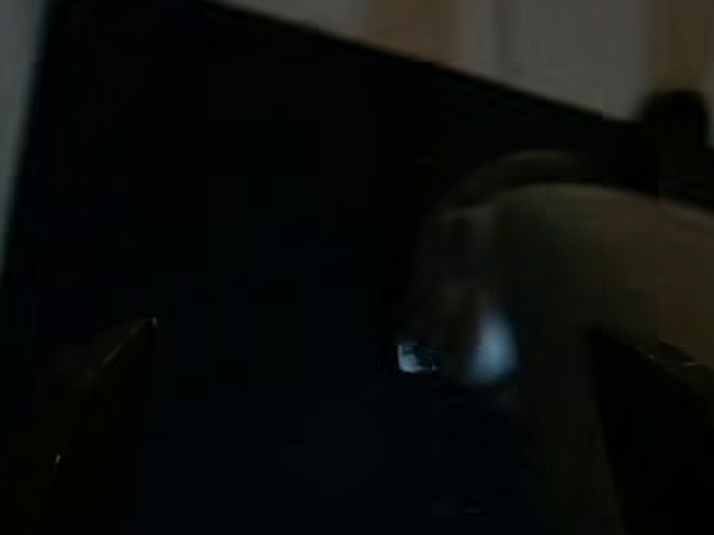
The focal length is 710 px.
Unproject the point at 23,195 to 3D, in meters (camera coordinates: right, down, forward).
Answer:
(-0.245, -0.052, 0.510)

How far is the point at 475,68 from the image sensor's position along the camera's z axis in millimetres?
567

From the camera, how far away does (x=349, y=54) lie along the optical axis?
0.54m

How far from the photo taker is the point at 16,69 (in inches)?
19.64

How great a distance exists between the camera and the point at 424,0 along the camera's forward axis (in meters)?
0.55

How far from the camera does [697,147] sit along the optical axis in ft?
2.04

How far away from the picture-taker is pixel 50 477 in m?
0.07

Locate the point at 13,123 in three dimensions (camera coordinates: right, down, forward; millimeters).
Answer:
(-249, -104, 502)

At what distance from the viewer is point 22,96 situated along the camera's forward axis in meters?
0.50

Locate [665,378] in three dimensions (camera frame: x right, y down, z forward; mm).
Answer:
(39, 14, 93)

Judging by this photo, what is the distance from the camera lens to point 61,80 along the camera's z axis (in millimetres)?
499

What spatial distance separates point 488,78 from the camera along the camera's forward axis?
1.876 ft
